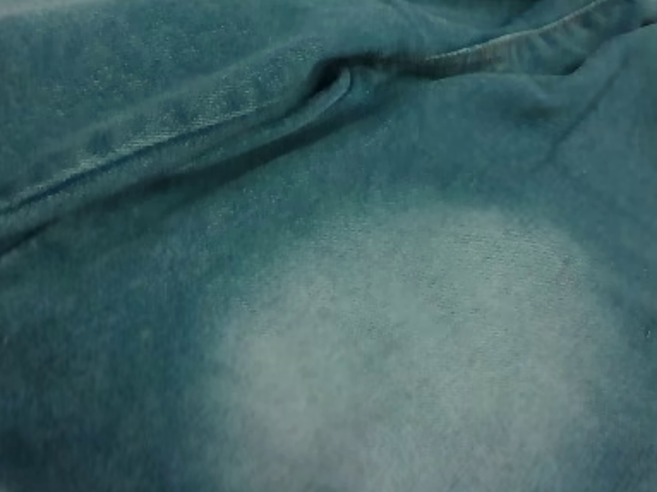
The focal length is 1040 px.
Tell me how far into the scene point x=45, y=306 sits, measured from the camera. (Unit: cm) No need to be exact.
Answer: I'd say 24 cm.
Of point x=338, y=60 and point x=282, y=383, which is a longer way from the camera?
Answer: Looks like point x=338, y=60.
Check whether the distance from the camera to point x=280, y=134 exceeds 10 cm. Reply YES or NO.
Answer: YES
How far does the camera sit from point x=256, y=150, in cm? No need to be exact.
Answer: Close to 30 cm.
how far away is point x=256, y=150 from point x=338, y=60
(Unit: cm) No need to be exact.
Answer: Roughly 4 cm in a straight line.
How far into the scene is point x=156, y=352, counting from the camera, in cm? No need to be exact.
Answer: Around 25 cm.
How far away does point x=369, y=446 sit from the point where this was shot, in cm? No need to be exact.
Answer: 26 cm, roughly.
